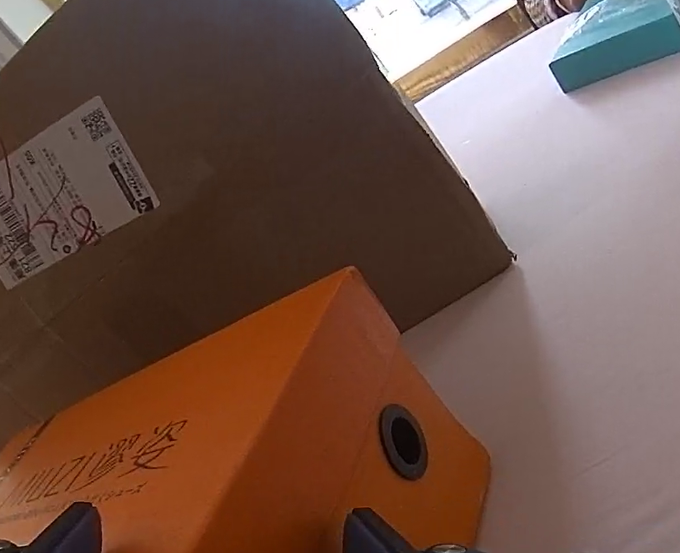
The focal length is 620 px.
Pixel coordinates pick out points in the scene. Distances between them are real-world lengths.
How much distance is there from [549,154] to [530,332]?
22.8 cm

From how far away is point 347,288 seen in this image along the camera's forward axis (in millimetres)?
194

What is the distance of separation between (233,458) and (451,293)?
274 millimetres

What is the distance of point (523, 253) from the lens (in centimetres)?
38.7

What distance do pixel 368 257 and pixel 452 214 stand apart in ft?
0.186

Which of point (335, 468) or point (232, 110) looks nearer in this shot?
point (335, 468)

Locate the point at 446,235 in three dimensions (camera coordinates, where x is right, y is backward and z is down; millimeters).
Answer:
(64, -372, -25)

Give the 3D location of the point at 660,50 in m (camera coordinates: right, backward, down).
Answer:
(0.304, -0.499, -0.216)

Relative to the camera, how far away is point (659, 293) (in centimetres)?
27.0

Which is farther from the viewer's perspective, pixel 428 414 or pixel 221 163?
pixel 221 163

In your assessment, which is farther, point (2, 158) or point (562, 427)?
point (2, 158)

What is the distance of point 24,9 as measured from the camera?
1.632m

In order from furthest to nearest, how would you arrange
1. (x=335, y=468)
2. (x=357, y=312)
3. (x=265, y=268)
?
(x=265, y=268) → (x=357, y=312) → (x=335, y=468)

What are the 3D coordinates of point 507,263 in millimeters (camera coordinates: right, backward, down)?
(105, -382, -10)

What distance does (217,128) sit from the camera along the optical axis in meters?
0.342

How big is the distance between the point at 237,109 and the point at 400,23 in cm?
361.3

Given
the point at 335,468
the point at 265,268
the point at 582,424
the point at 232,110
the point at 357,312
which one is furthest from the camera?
the point at 265,268

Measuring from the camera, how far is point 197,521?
117mm

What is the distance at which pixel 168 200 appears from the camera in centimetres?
35.7

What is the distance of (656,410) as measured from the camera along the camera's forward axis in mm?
217

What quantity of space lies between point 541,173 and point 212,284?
267 mm

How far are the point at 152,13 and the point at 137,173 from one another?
9.6cm

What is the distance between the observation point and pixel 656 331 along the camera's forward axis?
9.93 inches
